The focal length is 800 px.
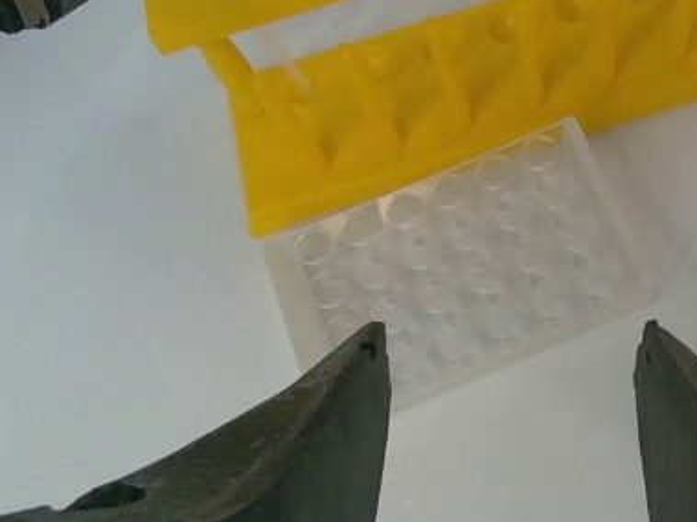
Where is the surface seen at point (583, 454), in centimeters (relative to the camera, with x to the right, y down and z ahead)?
(8.8, 7.3, 28.6)

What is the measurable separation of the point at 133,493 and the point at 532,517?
0.231 metres

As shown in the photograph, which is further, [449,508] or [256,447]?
[449,508]

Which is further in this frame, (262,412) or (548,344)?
(548,344)

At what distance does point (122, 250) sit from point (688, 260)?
9.68 inches

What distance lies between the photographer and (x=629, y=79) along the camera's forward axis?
327 mm

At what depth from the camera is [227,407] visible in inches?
13.23

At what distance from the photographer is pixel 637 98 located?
12.78 inches

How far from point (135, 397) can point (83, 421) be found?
0.073 feet

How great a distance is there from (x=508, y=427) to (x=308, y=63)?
18.9cm

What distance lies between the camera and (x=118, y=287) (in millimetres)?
372

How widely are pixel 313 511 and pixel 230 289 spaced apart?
0.266m

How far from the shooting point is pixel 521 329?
31.0cm

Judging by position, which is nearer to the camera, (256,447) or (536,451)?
(256,447)

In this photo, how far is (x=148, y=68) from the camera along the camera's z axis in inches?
16.37

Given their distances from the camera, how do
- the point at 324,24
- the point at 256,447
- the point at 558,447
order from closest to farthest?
the point at 256,447, the point at 558,447, the point at 324,24

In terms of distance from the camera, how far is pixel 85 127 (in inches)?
16.22

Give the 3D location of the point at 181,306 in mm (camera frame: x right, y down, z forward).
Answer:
(-68, 19, 360)

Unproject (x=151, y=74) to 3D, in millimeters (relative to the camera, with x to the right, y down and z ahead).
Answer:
(-93, -91, 414)

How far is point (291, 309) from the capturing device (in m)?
0.342

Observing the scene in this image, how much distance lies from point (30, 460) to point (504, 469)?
192mm

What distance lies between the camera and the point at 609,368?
0.295m

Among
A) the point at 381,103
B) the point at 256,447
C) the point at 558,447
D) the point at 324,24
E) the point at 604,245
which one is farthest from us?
the point at 324,24
